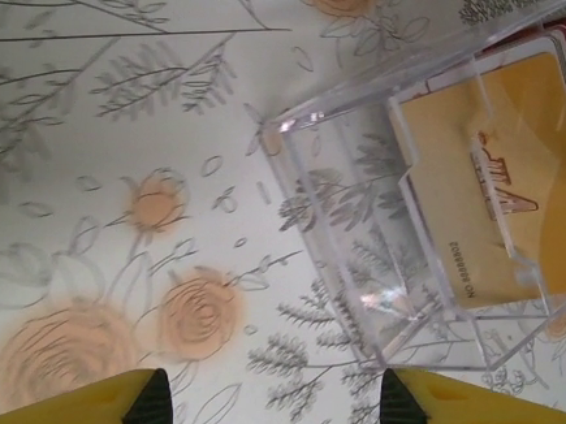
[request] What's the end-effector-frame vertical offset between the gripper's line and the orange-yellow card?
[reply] Up 13 mm.
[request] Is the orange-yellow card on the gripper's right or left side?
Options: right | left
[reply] right
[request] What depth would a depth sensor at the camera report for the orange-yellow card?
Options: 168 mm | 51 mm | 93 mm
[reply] 168 mm
